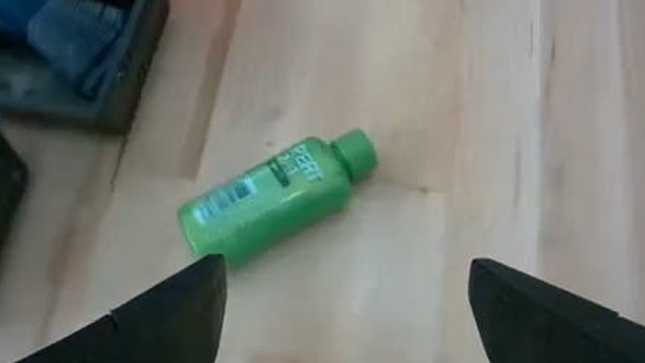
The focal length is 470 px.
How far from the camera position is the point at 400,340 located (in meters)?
0.22

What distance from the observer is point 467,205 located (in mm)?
240

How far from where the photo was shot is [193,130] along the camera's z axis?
0.26 metres

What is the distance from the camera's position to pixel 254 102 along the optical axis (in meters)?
0.26

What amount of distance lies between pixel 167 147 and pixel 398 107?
0.420 feet

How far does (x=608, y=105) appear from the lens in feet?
0.85

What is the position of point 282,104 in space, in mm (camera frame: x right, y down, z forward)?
(-22, -43, 261)

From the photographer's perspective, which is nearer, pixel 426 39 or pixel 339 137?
pixel 339 137

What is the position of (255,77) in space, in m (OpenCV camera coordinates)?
(-0.039, -0.059, 0.267)

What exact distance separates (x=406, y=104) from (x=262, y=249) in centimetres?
11.3

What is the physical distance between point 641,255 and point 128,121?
0.27m

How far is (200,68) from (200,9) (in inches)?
1.66

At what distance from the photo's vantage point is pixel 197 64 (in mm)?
270

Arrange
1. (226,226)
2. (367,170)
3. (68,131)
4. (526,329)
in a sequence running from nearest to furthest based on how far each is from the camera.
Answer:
1. (526,329)
2. (226,226)
3. (367,170)
4. (68,131)

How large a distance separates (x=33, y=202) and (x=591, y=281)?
28.6cm

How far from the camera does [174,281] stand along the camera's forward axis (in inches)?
3.50

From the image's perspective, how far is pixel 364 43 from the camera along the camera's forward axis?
0.27 metres

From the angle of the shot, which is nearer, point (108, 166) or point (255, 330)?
point (255, 330)

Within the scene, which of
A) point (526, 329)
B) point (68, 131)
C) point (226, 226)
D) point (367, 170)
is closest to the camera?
point (526, 329)

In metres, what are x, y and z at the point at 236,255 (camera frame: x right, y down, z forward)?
(-0.039, 0.034, 0.212)

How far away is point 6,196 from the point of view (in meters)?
0.23

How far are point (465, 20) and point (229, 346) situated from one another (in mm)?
223

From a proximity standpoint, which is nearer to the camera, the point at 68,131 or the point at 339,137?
the point at 339,137
